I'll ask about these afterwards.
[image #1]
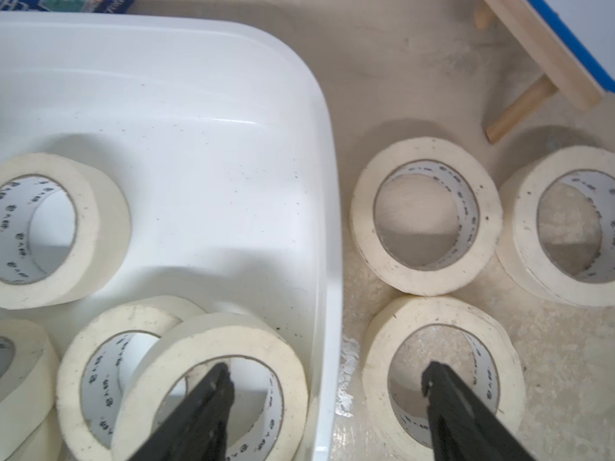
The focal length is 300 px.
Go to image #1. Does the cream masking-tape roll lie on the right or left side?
right
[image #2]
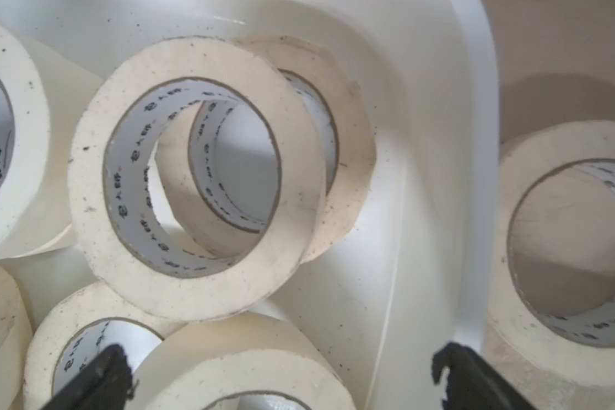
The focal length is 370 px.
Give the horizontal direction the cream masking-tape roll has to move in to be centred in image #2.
right
